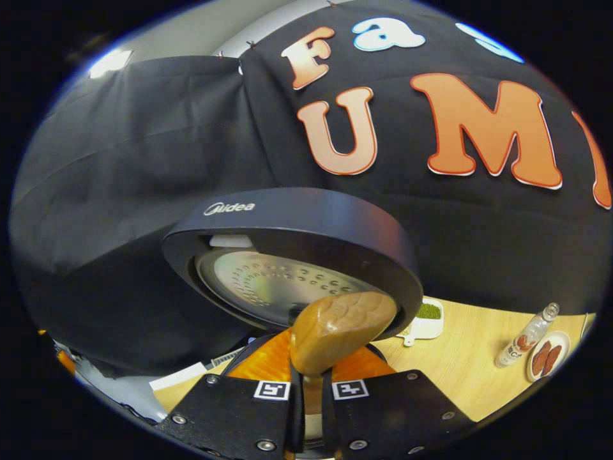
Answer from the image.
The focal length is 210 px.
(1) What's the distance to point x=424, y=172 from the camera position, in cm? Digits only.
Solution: 44.1
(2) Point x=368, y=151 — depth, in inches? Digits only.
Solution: 20.6
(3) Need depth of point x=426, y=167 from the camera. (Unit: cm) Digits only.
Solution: 43.0
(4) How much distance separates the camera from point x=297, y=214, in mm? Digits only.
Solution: 90
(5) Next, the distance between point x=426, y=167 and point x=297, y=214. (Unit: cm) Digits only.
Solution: 48.8
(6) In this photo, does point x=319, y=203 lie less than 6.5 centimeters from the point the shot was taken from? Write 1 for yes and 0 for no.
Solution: 0
